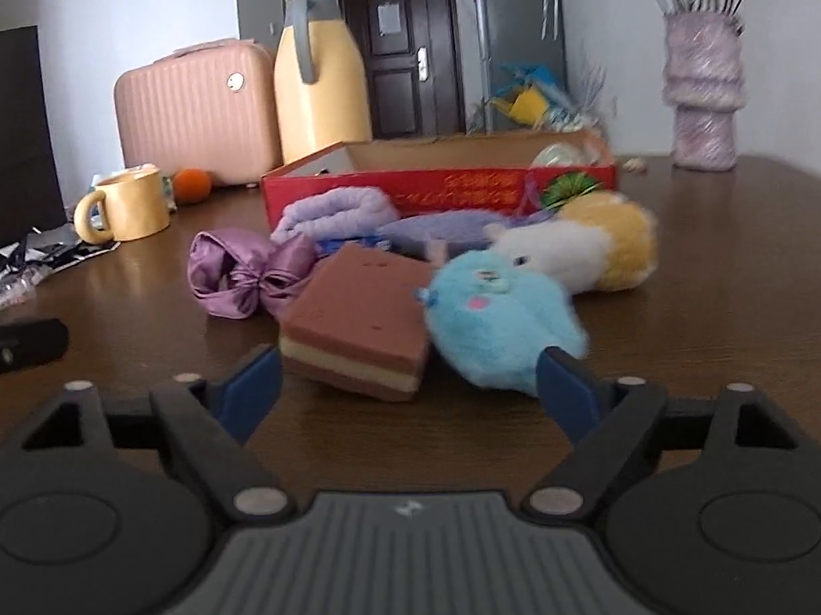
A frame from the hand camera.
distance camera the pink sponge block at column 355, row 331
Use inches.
9.3 in.

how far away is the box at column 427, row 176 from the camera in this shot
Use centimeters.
43.5 cm.

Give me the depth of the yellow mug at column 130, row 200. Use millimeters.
565 mm.

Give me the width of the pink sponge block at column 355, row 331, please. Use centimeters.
6.8 cm.

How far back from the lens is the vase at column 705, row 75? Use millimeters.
621 mm.

